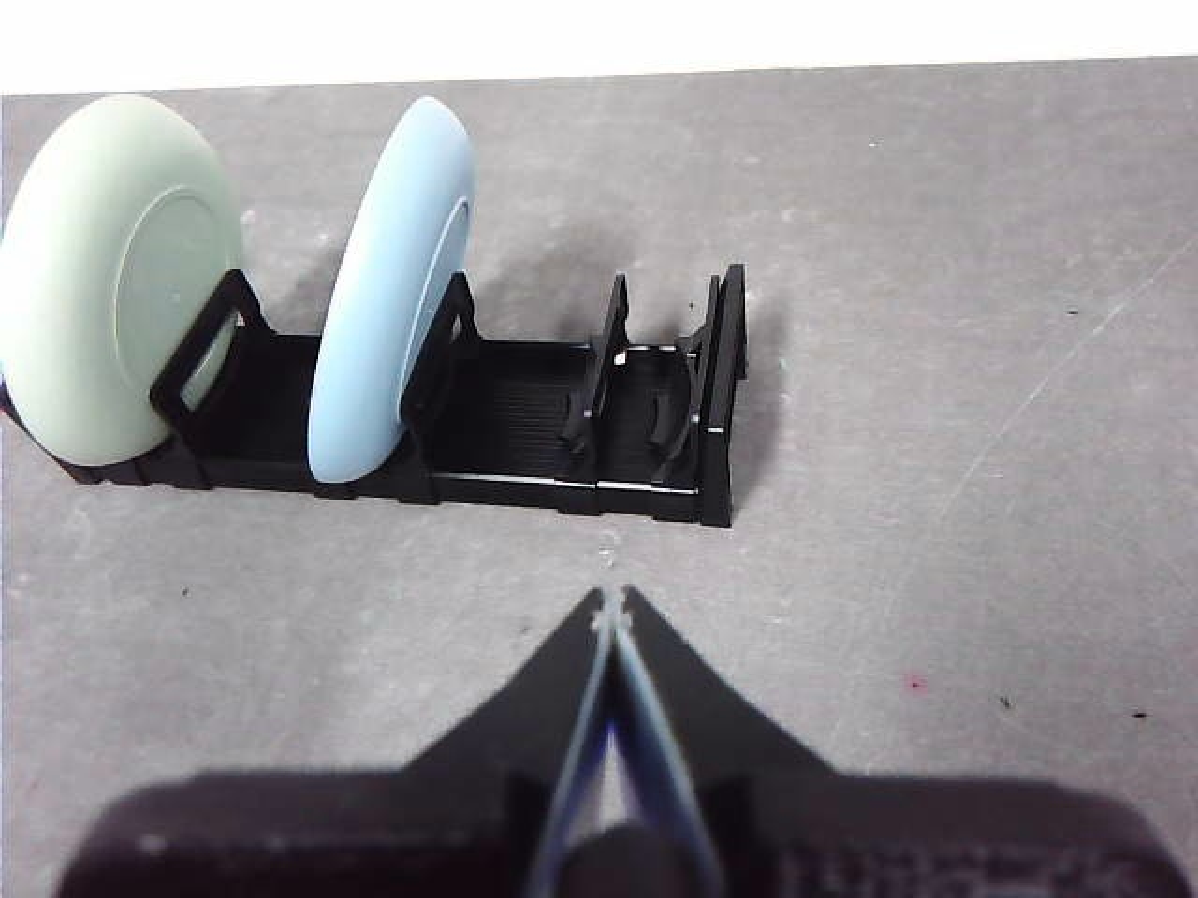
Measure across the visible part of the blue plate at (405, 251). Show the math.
Real span ≈ 18.3 cm
Opposite edges: (329, 481), (452, 112)
Span in pixels = √((452 - 329)² + (481 - 112)²) = 389 px
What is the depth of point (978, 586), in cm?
40.3
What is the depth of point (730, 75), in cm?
72.1
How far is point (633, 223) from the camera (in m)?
0.614
